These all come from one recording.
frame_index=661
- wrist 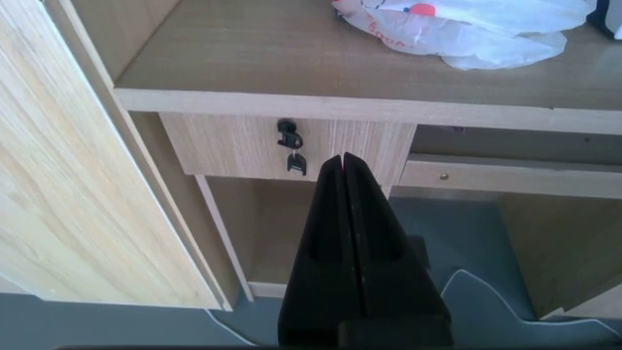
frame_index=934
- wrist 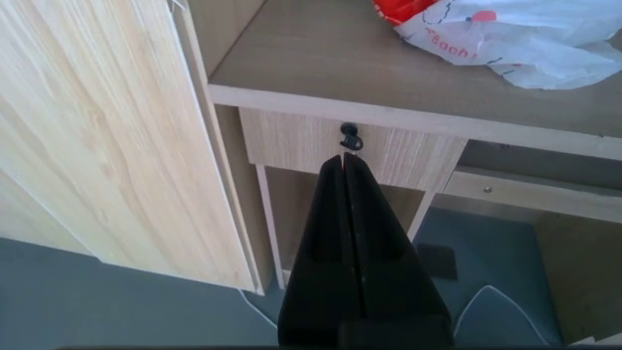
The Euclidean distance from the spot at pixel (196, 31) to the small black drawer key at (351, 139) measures 21.6 centimeters.
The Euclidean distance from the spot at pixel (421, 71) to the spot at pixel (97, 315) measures 113.7 centimeters.
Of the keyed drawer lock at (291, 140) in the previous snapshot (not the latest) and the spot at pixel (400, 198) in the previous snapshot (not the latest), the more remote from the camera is the spot at pixel (400, 198) in the previous snapshot (not the latest).
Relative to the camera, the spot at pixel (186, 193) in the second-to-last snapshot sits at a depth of 51.7 centimeters.
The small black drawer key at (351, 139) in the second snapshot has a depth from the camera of 40.7 centimeters.
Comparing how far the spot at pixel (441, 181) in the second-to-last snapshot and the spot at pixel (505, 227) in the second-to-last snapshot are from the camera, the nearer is the spot at pixel (441, 181) in the second-to-last snapshot.
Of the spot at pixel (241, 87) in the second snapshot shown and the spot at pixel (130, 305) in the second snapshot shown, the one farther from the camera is the spot at pixel (130, 305) in the second snapshot shown.
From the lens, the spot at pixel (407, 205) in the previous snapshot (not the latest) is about 114.1 centimeters away.
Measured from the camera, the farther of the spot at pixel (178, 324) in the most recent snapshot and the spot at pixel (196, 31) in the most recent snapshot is the spot at pixel (178, 324) in the most recent snapshot.
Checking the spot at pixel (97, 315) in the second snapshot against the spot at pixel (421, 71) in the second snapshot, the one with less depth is the spot at pixel (421, 71) in the second snapshot.
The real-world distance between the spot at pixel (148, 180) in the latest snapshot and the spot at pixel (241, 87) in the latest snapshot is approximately 26.3 centimeters.
